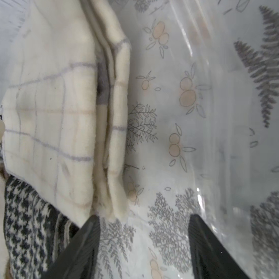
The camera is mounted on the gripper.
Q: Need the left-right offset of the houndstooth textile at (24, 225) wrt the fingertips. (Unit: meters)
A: 0.173 meters left.
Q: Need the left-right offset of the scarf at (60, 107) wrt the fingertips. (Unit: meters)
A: 0.072 meters left.
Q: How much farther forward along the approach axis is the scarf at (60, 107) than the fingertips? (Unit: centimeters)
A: 7.3 centimeters.
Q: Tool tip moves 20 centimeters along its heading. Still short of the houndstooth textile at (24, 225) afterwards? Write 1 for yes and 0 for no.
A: 0
